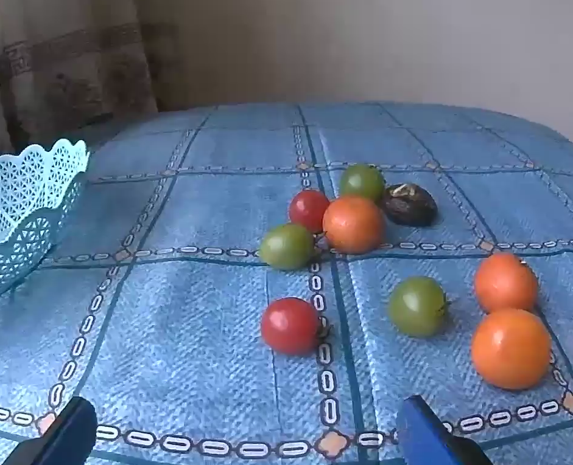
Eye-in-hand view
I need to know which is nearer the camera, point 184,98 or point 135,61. Point 135,61.
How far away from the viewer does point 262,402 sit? About 14.7 cm.
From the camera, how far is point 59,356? About 16.1 cm.
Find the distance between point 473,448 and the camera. About 7.2 cm.
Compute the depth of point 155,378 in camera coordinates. About 15.5 cm.
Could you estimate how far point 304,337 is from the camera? About 16.1 cm.
